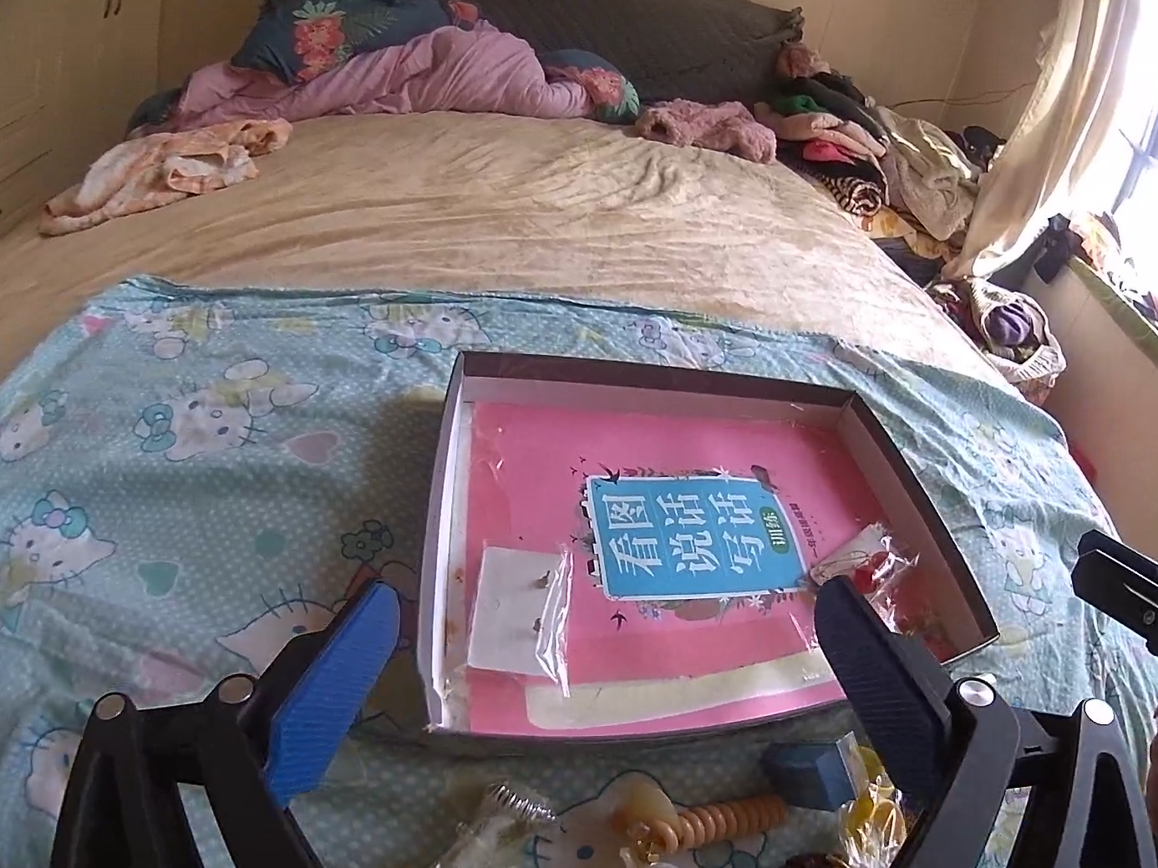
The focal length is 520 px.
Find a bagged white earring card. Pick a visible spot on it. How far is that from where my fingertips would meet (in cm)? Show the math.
Where the fingertips would meet: pixel (601, 577), depth ≈ 13.1 cm
Bagged white earring card: pixel (517, 609), depth ≈ 21.5 cm
Ahead = object depth − fingertip depth = 21.5 − 13.1 = 8.4 cm
Right of the fingertips ≈ -3.7 cm
Down from the fingertips ≈ 3.8 cm
Straight-line distance = √(ahead² + right² + down²) = √(8.4² + (-3.7)² + 3.8²) = 9.9 cm
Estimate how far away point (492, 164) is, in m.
0.76
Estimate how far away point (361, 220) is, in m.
0.51
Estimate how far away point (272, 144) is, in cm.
73.3
